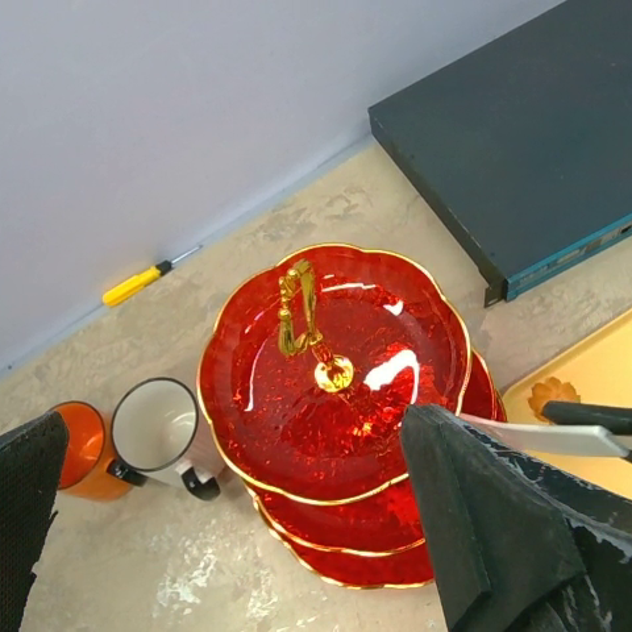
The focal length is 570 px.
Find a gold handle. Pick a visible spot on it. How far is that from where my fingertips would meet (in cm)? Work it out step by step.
Where the fingertips would meet: pixel (243, 417), depth ≈ 14.8 cm
Gold handle: pixel (298, 282), depth ≈ 35.6 cm
Forward = object depth - fingertip depth = 35.6 - 14.8 = 20.8 cm
Right of the fingertips ≈ 2.3 cm
Down from the fingertips ≈ -4.9 cm
Total distance = sqrt(forward^2 + right^2 + down^2) = sqrt(20.8^2 + 2.3^2 + (-4.9)^2) = 21.5 cm
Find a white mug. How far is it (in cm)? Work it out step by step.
Position in the image: (161, 440)
Edges: (160, 480), (181, 384)
Apparent span = sqrt((181 - 160)^2 + (480 - 384)^2) = 98 px
True span ≈ 8.8 cm
Distance from the camera = focal length * true span / apparent span = 570 * 8.8 / 98 = 51.2 cm
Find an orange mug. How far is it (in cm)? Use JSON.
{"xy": [88, 481], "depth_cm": 53.0}
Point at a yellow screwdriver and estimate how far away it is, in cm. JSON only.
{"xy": [138, 282], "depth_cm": 71.8}
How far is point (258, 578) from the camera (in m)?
0.519
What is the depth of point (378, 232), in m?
0.649
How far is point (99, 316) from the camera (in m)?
0.715
